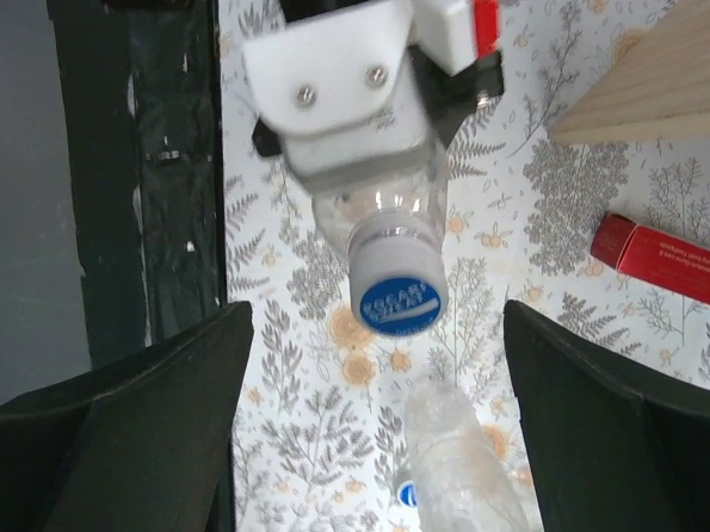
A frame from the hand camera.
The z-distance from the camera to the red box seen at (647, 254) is 0.36m.
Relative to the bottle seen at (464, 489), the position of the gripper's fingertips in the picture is higher.
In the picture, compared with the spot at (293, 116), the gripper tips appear lower.
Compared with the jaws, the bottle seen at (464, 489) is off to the right.
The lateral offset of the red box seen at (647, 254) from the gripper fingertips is 0.21m to the right.
